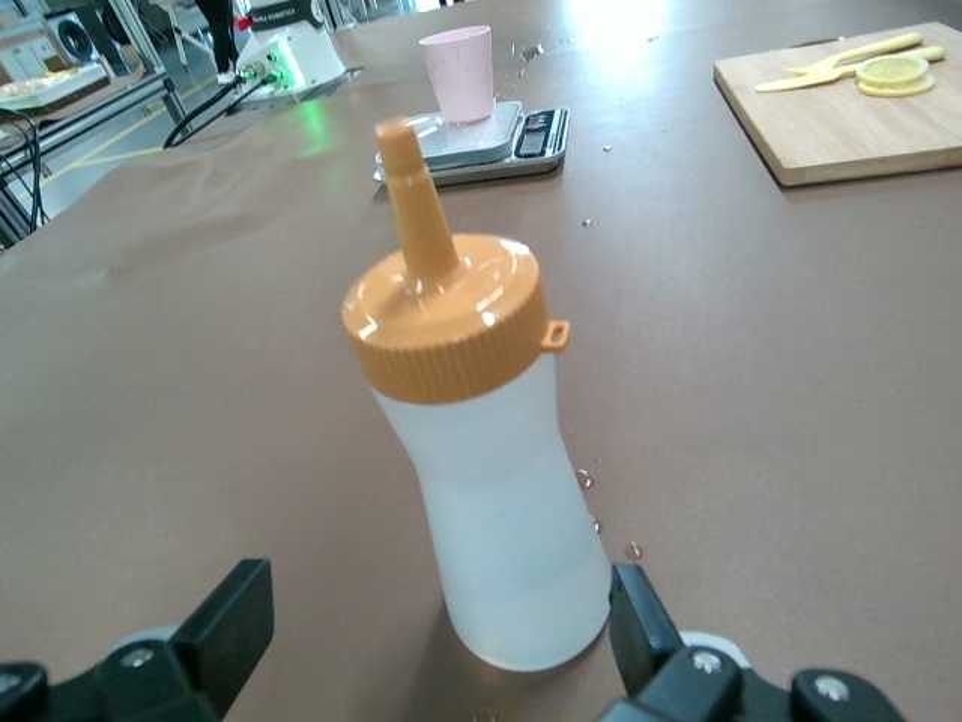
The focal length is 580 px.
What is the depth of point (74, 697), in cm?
10.1
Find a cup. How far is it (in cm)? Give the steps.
Position in the image: (456, 53)
Edge pixels: (431, 83), (491, 68)
Span in the image = √((491 − 431)² + (83 − 68)²) = 62 px
True span ≈ 6.5 cm
Distance from the camera = focal length × true span / span in the image = 580 × 6.5 / 62 = 60.8 cm
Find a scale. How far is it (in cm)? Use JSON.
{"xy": [508, 143], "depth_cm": 58.5}
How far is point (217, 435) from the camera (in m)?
0.374
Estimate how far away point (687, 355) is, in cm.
34.3
